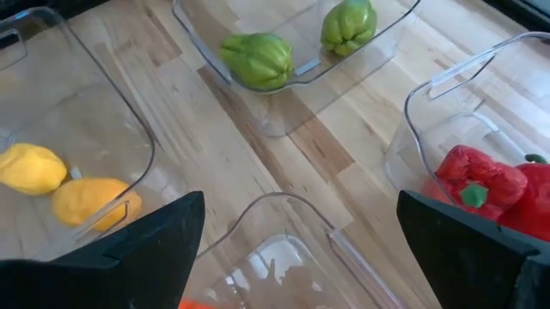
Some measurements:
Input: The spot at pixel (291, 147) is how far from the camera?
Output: It's roughly 33.1 centimetres from the lens.
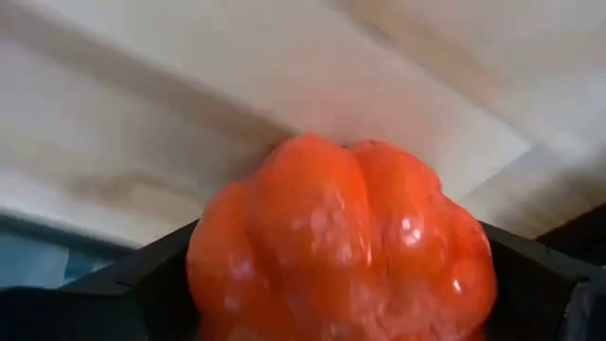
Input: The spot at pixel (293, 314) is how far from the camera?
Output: It's roughly 6.3 centimetres from the lens.
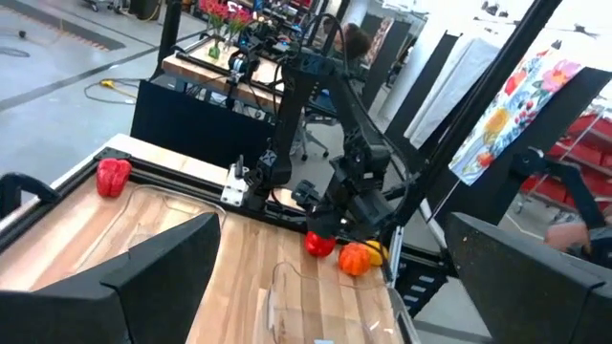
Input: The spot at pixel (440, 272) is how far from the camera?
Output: It's roughly 87.6 centimetres from the lens.
